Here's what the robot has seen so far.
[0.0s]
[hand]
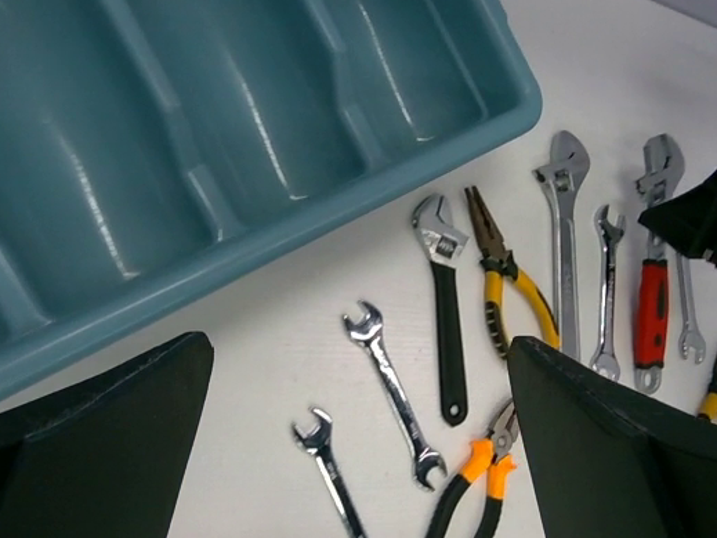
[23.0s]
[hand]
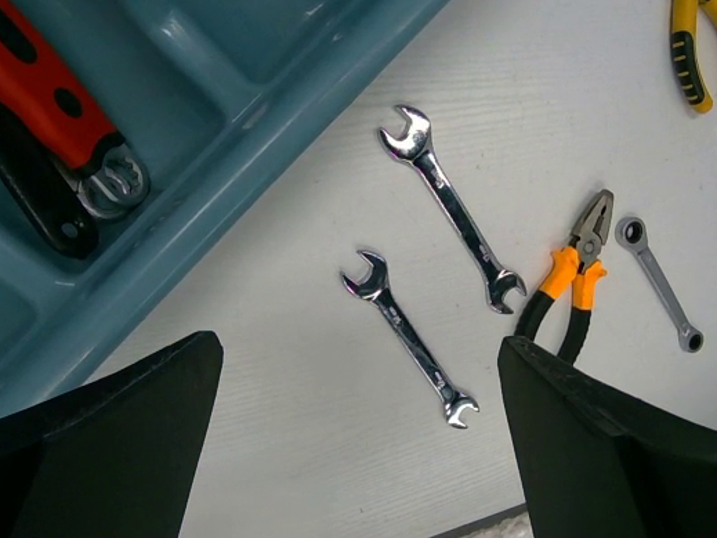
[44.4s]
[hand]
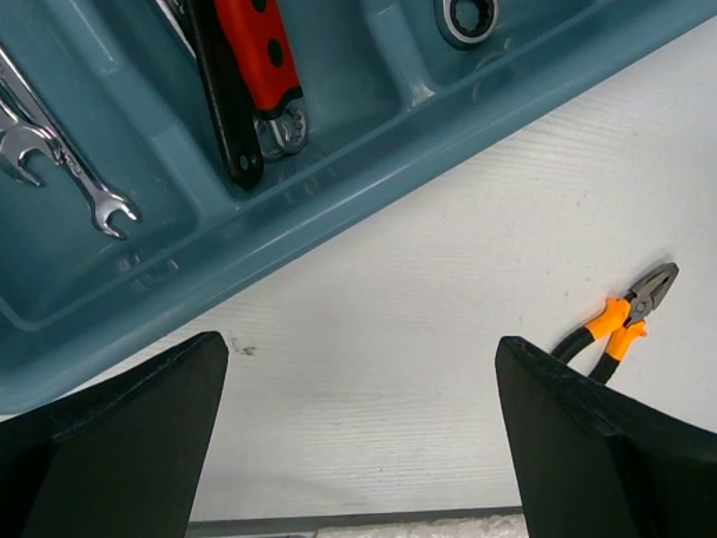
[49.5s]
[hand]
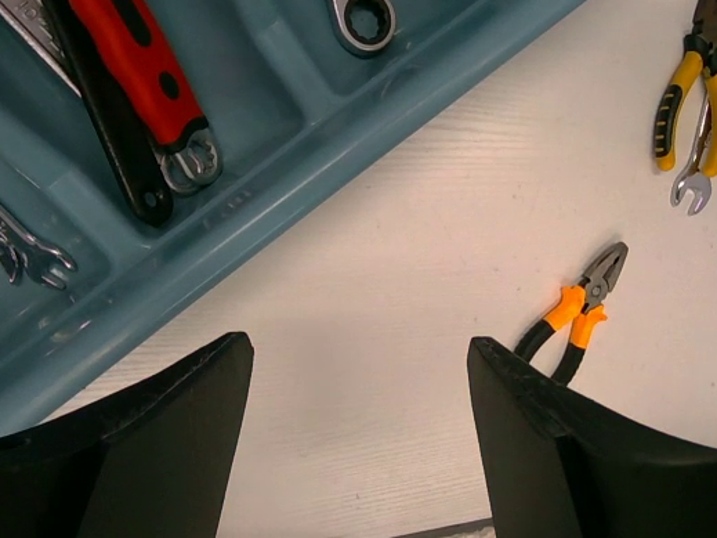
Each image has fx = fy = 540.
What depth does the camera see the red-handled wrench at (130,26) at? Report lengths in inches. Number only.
10.0

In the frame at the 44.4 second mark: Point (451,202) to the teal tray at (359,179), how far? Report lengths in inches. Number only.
4.9

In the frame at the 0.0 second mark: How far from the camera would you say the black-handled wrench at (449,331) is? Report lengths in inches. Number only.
17.2

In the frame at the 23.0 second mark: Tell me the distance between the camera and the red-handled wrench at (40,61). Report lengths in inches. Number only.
9.4

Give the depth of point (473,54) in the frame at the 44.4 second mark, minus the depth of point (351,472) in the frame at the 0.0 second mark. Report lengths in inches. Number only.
-3.0

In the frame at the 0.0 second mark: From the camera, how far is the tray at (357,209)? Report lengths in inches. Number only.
13.0

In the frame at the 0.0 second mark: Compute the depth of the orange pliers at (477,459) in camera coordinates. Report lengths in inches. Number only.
16.6

